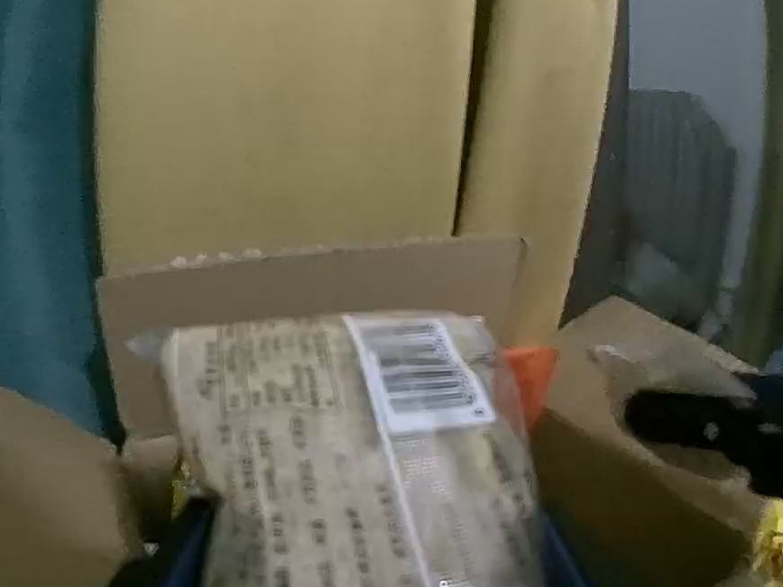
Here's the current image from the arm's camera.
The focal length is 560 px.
The real-world width of the barcode label @ (421, 383) is close to 2.4 cm.
The photo places the barcode label @ (421, 383) at a depth of 12.6 cm.
